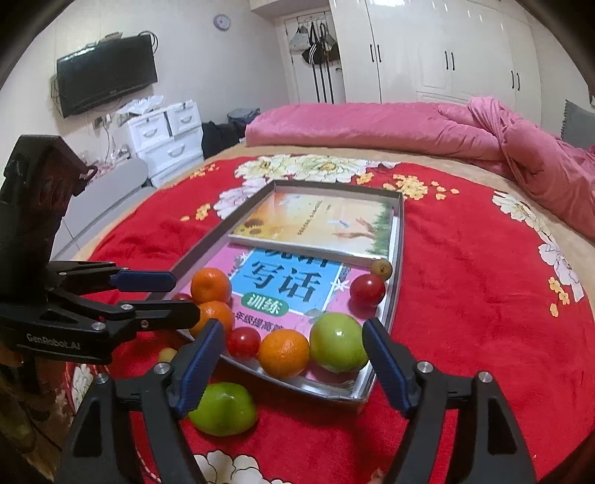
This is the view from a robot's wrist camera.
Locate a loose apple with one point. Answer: (223, 409)
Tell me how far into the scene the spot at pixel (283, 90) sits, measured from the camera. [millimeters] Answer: 2651
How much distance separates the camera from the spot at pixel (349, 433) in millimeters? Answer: 122
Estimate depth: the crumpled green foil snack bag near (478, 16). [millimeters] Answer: Can't see any crumpled green foil snack bag
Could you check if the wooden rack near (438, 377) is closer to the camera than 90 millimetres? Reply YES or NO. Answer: Wooden rack not visible
